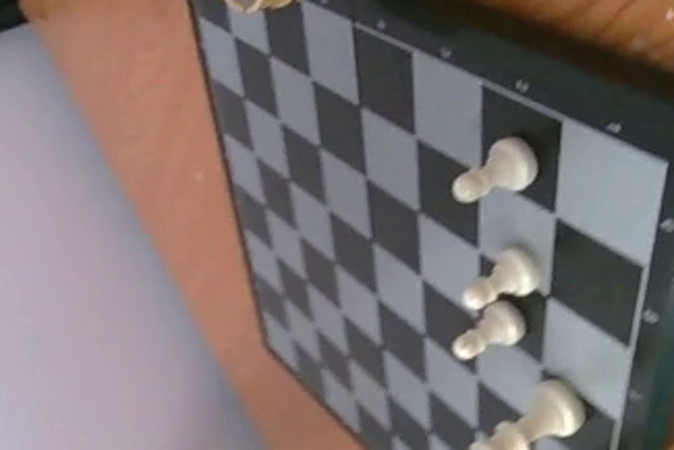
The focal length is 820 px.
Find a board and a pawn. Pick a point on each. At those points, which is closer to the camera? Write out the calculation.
Board: at (359, 96), depth ≈ 29.8 cm
Pawn: at (511, 162), depth ≈ 23.3 cm
Depths: 23.3 < 29.8
Answer: pawn
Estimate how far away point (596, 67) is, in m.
0.206
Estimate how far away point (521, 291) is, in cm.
25.8
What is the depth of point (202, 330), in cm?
73.9
